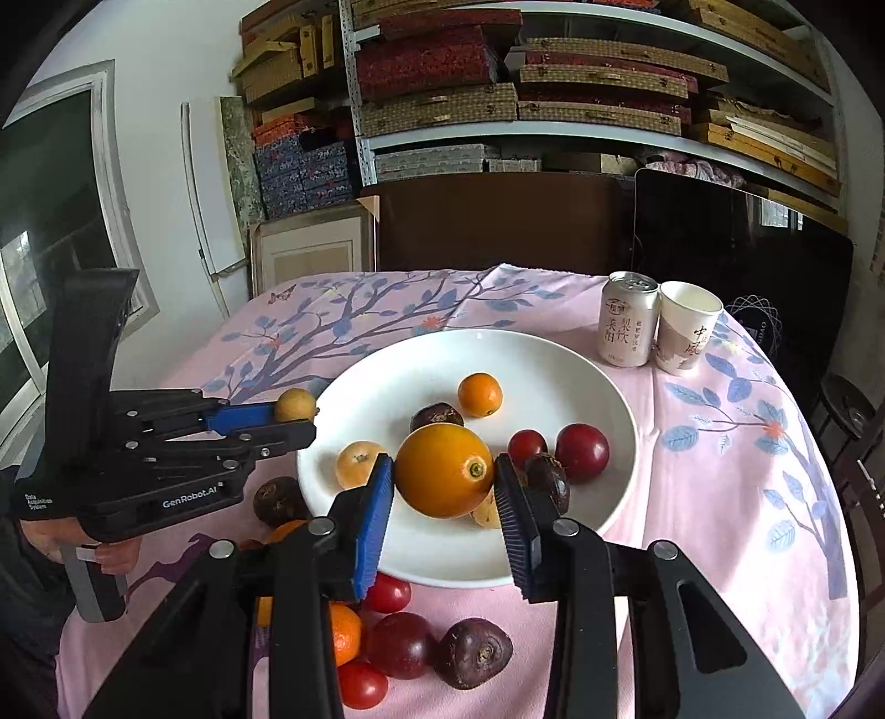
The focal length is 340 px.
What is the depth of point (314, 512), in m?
0.187
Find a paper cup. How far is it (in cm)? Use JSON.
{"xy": [690, 310], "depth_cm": 25.1}
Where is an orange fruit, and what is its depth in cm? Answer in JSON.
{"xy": [443, 473], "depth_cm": 11.4}
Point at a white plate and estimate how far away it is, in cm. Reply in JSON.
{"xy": [551, 387], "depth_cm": 30.0}
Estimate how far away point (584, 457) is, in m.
0.204
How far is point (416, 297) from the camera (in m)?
0.499
